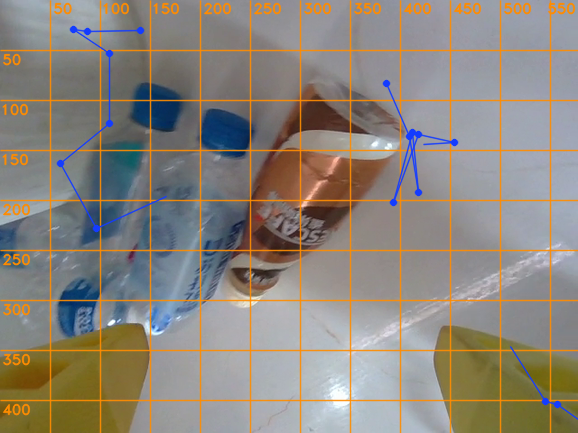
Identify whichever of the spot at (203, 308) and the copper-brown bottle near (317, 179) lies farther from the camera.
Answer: Out of the spot at (203, 308) and the copper-brown bottle near (317, 179), the one further from the camera is the spot at (203, 308).
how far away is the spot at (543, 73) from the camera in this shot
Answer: The spot at (543, 73) appears at a camera distance of 17.2 cm.
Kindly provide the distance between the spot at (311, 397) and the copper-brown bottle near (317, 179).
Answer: The distance separating the spot at (311, 397) and the copper-brown bottle near (317, 179) is roughly 20.2 cm.
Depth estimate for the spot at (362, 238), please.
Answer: From where the picture was taken, the spot at (362, 238) is about 23.4 cm away.
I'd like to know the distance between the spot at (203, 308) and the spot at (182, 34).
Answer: The distance of the spot at (203, 308) from the spot at (182, 34) is about 21.8 cm.
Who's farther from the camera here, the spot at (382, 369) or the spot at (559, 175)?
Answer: Of the spot at (382, 369) and the spot at (559, 175), the camera is farther from the spot at (382, 369).
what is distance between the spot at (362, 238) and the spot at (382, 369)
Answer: Between the spot at (362, 238) and the spot at (382, 369), the distance is 10.0 cm.
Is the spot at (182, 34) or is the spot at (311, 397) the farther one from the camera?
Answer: From the camera's viewpoint, the farther of the spot at (182, 34) and the spot at (311, 397) is the spot at (311, 397).
